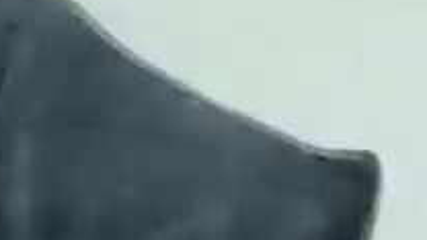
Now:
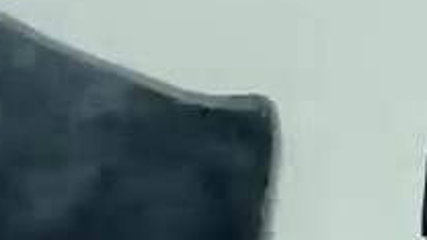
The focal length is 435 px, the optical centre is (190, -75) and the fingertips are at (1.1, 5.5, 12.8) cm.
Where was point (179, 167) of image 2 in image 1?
[294, 205]
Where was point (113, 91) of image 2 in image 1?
[241, 136]
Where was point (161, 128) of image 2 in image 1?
[281, 171]
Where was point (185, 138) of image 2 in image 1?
[301, 181]
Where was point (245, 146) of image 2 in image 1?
[351, 193]
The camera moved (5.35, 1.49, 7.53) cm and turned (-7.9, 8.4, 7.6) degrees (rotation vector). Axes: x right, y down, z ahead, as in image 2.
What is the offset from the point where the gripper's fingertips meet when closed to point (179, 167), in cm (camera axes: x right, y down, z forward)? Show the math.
Same point in image 1: (294, 205)
Lens distortion: too large to triangulate
Depth ≈ 16.6 cm
Right of the camera ≈ -0.5 cm
Down from the camera ≈ 10.4 cm
From the fingertips = (right, down, depth) - fingertips = (-0.5, 10.4, 16.6) - (1.1, 5.5, 12.8) = (-1.6, 4.9, 3.8) cm
Would the fingertips close on that exact spot? no
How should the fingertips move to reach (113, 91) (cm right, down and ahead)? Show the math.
Same point in image 1: (241, 136)
Lens distortion: too large to triangulate
Depth ≈ 20.1 cm
Right of the camera ≈ -3.7 cm
Down from the camera ≈ 8.2 cm
From the fingertips = (right, down, depth) - fingertips = (-3.7, 8.2, 20.1) - (1.1, 5.5, 12.8) = (-4.8, 2.7, 7.3) cm
Would the fingertips close on that exact spot? no
